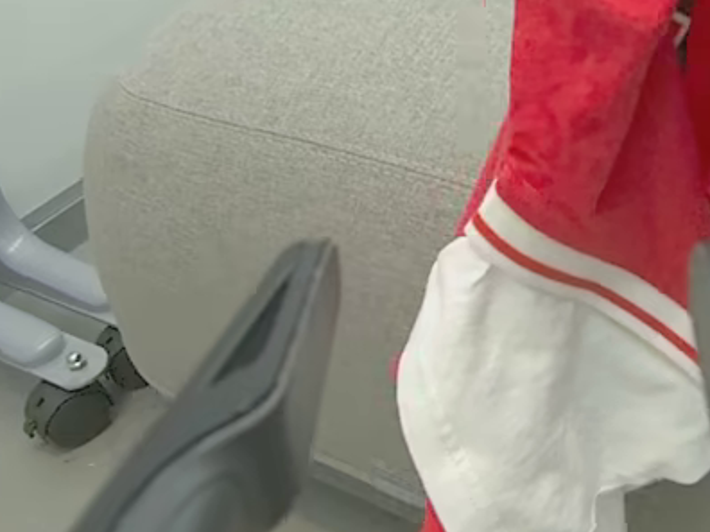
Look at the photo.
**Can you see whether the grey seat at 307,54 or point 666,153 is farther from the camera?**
The more distant is the grey seat at 307,54.

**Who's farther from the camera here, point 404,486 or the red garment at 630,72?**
The farther one is point 404,486.

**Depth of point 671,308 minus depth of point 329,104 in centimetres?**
Close to -19.9cm.

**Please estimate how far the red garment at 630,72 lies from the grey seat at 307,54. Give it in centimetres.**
roughly 29.5cm

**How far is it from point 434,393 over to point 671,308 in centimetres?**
7.6cm

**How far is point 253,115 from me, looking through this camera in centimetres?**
Somewhere near 46.9cm.

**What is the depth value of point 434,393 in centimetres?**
Close to 26.6cm.

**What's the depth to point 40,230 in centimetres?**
Point 40,230 sits about 88.7cm away.

